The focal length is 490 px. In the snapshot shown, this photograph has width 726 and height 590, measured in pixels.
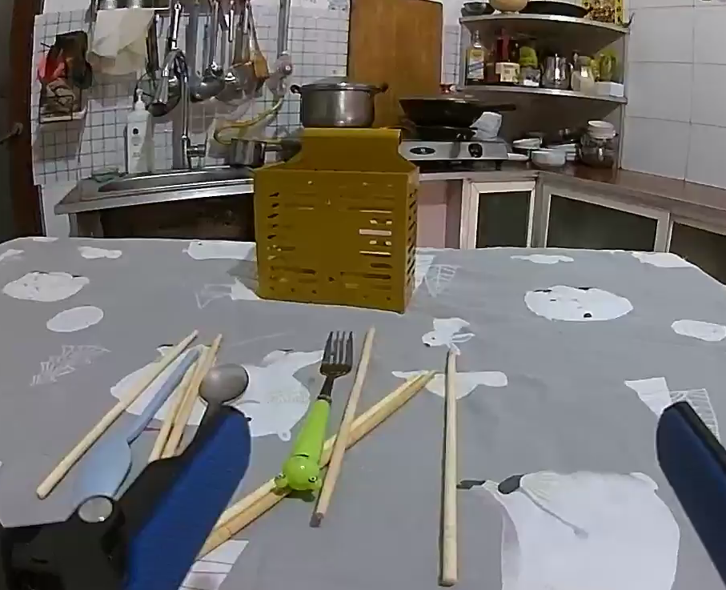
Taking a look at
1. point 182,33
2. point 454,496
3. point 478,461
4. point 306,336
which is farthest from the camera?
point 182,33

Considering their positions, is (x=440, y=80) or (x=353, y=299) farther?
(x=440, y=80)

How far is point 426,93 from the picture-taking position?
6.418 ft

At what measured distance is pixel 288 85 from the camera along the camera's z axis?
171.3 centimetres

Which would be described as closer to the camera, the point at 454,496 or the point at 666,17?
the point at 454,496

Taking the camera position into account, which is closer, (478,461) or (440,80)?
(478,461)

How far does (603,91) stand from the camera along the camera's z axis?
177.0cm

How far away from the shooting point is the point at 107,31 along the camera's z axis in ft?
4.095

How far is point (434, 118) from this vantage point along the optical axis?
163.5 centimetres

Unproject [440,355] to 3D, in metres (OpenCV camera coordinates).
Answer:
(0.060, 0.047, 0.382)

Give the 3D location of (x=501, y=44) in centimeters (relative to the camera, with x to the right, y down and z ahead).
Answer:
(57.0, -108.8, 188.2)

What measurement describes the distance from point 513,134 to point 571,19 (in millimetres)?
634

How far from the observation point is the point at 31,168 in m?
1.427

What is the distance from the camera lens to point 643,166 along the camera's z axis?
1791 millimetres

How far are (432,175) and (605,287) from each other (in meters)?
1.025

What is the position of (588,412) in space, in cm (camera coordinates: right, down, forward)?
(14.4, 7.9, 29.2)

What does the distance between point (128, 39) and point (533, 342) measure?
153.4 centimetres

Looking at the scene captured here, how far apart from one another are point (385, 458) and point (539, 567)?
0.355ft

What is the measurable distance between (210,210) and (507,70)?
138.2 centimetres

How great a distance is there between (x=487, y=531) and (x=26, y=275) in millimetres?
602

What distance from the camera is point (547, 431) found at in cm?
27.8

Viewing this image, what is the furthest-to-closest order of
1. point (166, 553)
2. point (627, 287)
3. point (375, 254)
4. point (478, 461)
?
1. point (627, 287)
2. point (375, 254)
3. point (478, 461)
4. point (166, 553)

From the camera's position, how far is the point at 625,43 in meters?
1.725
